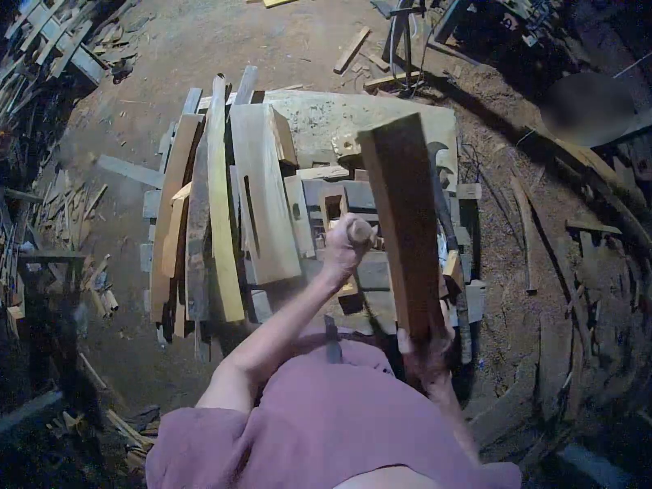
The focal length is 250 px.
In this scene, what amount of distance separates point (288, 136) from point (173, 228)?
386mm

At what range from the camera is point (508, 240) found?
131.6cm

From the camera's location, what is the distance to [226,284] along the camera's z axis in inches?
20.75

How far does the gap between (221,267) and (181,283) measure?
122mm

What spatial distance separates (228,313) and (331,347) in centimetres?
26.3

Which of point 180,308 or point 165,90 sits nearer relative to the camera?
point 180,308

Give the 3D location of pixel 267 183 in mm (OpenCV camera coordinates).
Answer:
(-131, -138, 548)

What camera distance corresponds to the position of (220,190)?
535 millimetres

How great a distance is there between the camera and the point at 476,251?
4.418ft

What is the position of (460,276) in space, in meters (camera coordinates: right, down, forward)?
(0.353, 0.083, 0.589)

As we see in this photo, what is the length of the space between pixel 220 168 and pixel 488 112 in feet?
6.159

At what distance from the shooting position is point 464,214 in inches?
53.31

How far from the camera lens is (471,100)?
1379 mm

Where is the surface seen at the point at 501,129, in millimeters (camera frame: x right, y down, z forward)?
(1305, -853, 1385)

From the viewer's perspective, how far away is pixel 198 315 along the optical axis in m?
0.544

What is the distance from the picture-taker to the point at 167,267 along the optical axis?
0.500 metres

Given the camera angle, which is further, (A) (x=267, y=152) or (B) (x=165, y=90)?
(B) (x=165, y=90)

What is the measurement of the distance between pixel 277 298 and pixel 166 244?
30.4cm

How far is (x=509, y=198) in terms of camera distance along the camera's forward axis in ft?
4.335

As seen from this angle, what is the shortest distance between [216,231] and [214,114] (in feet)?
0.997
